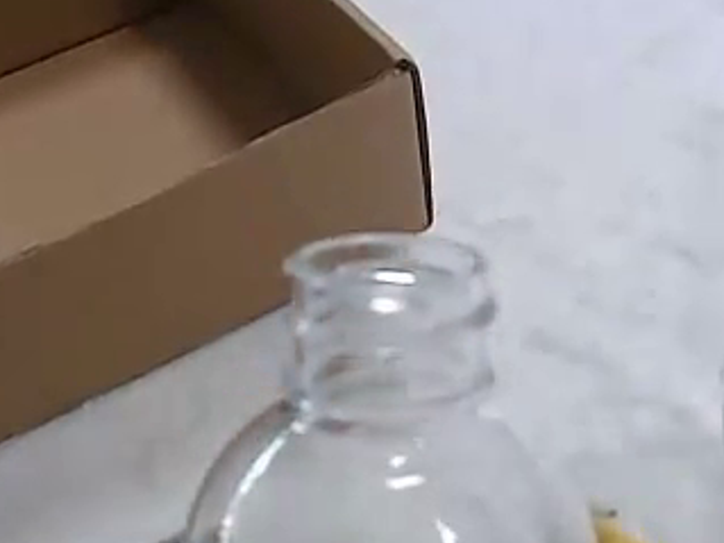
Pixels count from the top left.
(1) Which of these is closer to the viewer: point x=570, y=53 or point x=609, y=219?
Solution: point x=609, y=219
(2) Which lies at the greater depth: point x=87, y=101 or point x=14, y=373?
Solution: point x=87, y=101
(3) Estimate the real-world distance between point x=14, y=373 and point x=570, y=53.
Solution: 196 millimeters
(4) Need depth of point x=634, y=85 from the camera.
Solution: 315 millimeters
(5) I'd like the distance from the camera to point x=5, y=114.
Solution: 343 millimeters
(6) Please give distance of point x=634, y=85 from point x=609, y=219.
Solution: 58 millimeters
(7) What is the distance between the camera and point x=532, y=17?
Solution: 346 millimeters
